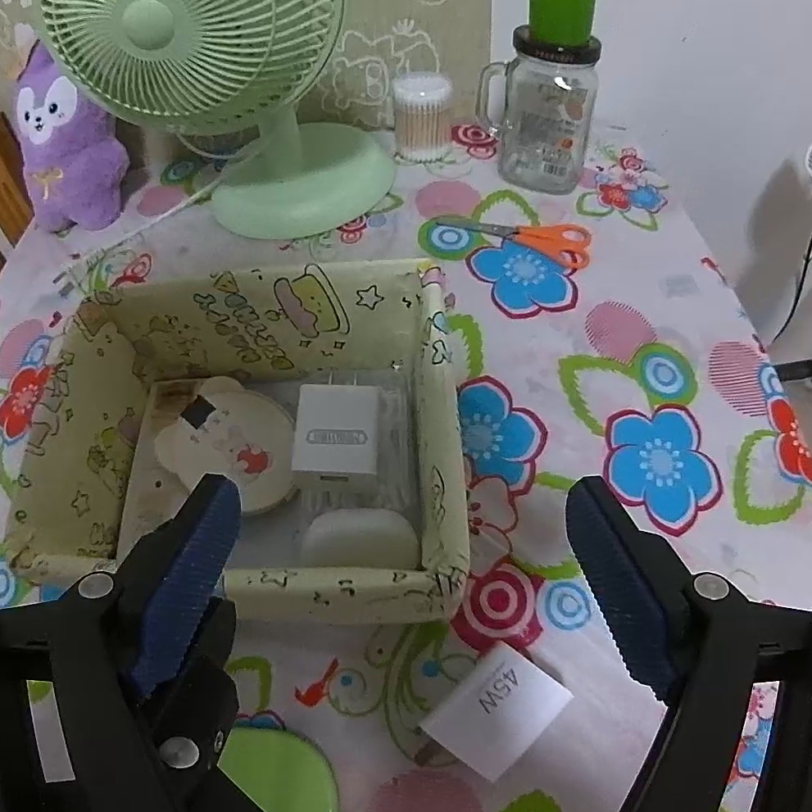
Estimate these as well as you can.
- Suppose the picture is mirrored top-to-bottom. Is the green desk fan then to the right or left of the white charger?
- Left
- If both were identical tools, which would look larger to this wrist camera, the white charger or the purple plush?
- The white charger
- To reach the purple plush starting at the white charger, which would be the wrong way to move in the image, left or right?
- Right
- If this photo is mirrored horizontally, which side of the green desk fan will the purple plush be on, left or right?
- Right
